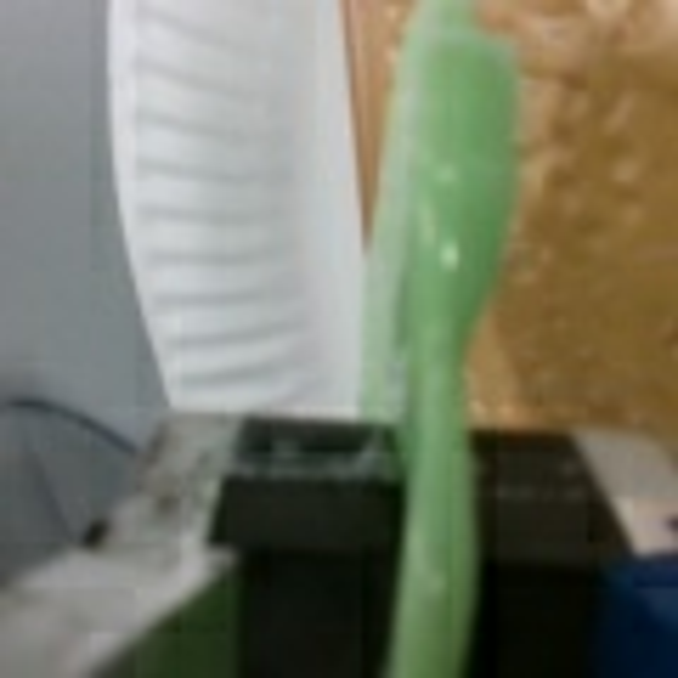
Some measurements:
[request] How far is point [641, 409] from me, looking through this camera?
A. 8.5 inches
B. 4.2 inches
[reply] B.
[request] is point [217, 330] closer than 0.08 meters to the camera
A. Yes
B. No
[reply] B.
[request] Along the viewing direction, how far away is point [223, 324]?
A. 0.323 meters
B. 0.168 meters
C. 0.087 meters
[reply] B.
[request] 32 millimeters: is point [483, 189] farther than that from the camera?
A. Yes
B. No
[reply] A.
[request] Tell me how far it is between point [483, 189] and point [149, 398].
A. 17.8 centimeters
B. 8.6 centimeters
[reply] A.
